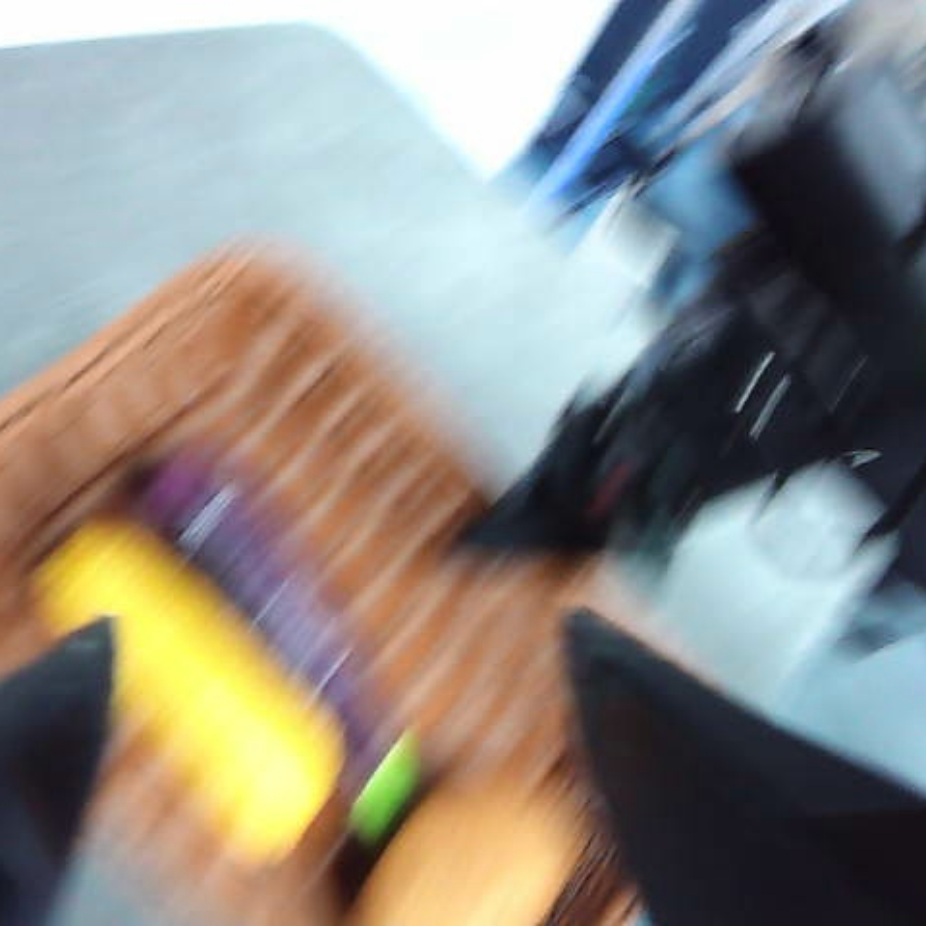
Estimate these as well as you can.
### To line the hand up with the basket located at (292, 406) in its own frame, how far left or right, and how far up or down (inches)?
It's 1.1 in left and 2.9 in down.

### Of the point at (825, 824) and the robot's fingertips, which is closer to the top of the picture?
The robot's fingertips are closer to the top edge than the point at (825, 824).

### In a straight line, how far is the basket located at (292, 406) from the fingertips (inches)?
I estimate 14.8 in.

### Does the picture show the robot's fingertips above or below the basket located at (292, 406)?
The robot's fingertips appear below the basket located at (292, 406) in the picture.

